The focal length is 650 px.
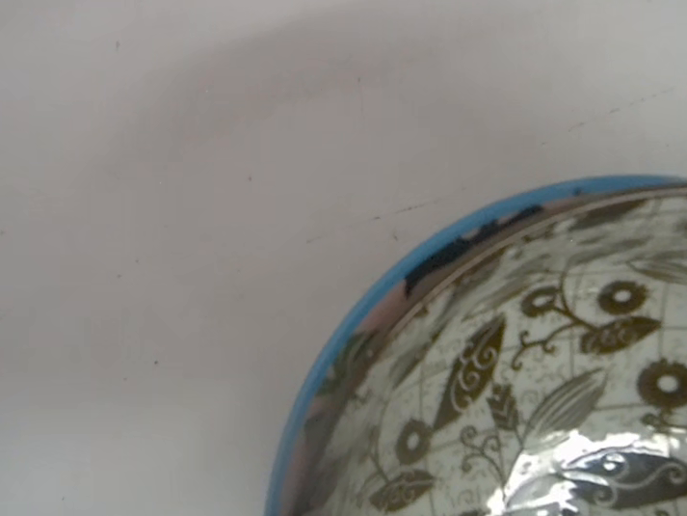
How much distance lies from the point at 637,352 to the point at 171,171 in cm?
11.3

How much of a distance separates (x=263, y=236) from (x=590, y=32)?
95mm

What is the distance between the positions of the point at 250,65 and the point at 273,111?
0.013 m

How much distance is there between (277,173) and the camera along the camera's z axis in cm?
16.5

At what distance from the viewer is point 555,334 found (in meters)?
0.132

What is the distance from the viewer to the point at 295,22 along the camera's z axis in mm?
163

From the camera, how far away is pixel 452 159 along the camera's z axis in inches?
6.52

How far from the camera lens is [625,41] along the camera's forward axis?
16.4cm

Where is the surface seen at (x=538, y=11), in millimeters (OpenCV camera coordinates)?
(49, -59, 164)

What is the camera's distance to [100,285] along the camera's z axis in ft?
0.546

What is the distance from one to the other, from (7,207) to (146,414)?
63 mm

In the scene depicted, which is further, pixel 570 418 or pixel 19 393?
pixel 19 393

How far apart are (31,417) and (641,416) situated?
0.144 metres

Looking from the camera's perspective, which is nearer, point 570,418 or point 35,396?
point 570,418

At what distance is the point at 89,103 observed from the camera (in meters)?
0.163

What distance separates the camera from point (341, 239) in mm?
166

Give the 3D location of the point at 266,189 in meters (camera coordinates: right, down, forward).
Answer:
(-0.020, -0.017, 0.165)

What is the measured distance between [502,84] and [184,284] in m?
0.094

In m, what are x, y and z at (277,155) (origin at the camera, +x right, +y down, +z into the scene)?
(-0.018, -0.025, 0.165)

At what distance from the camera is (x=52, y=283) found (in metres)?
0.166
